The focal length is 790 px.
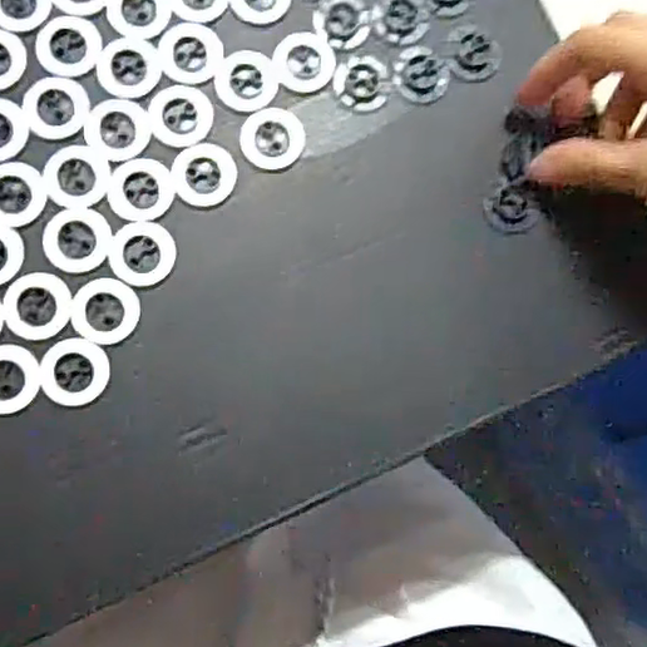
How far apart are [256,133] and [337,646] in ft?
1.039

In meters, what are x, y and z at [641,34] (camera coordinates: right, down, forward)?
(0.128, -0.116, 0.333)

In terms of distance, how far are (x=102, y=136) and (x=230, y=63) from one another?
6.9cm

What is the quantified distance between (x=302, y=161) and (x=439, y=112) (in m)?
0.071

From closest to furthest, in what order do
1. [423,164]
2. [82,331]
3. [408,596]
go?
[82,331] → [423,164] → [408,596]

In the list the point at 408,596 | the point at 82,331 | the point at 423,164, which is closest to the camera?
the point at 82,331

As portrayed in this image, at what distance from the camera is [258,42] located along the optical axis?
15.00 inches

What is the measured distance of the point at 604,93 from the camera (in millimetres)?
392

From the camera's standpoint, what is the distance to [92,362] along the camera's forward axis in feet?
1.130

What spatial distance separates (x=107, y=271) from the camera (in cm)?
35.3

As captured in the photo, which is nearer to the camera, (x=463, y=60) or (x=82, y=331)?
(x=82, y=331)

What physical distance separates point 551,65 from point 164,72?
0.174 meters

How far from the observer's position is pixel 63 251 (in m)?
0.353

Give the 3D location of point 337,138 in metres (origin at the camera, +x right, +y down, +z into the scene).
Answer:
(0.007, -0.086, 0.380)

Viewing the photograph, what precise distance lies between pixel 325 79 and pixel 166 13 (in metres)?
0.080

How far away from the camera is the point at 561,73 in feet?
1.180

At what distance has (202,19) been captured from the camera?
0.380m

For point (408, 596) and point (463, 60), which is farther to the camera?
point (408, 596)

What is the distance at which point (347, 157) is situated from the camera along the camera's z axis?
14.97 inches

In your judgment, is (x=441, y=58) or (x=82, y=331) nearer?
(x=82, y=331)

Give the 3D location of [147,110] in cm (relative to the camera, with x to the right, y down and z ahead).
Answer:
(-8.1, -9.7, 36.9)

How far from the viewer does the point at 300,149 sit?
1.232 feet

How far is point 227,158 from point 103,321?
0.094m
